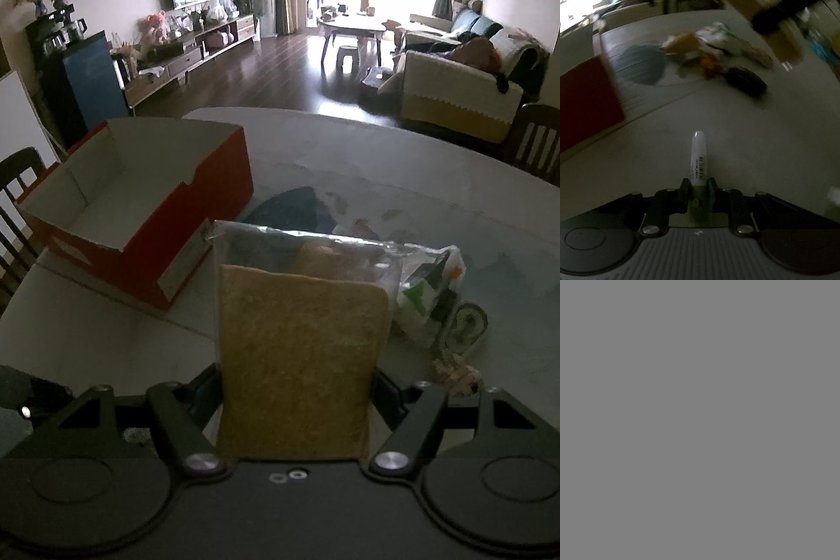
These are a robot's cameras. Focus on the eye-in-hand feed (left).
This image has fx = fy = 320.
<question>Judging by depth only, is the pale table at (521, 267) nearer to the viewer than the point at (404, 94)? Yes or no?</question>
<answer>Yes.</answer>
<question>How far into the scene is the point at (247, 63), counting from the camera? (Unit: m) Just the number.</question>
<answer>2.935</answer>
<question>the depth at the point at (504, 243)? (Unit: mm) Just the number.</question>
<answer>365</answer>
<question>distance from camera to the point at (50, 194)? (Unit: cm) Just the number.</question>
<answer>39.0</answer>
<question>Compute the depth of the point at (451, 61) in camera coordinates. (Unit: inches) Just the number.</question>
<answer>51.5</answer>
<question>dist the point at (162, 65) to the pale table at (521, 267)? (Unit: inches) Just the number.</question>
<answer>118.0</answer>
